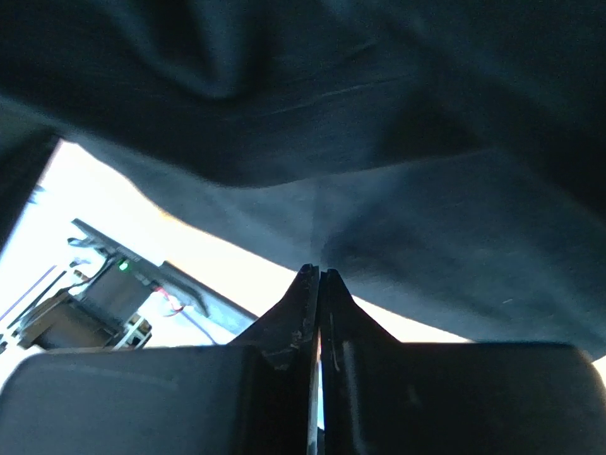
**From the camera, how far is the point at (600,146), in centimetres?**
Approximately 7.5 cm.

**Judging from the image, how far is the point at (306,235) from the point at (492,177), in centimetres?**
Approximately 8.1 cm.

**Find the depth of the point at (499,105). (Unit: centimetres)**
Approximately 8.1 cm.

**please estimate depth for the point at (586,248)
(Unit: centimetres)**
Approximately 9.2 cm.

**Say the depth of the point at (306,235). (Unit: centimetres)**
Approximately 16.1 cm.

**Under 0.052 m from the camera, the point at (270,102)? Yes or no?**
No.

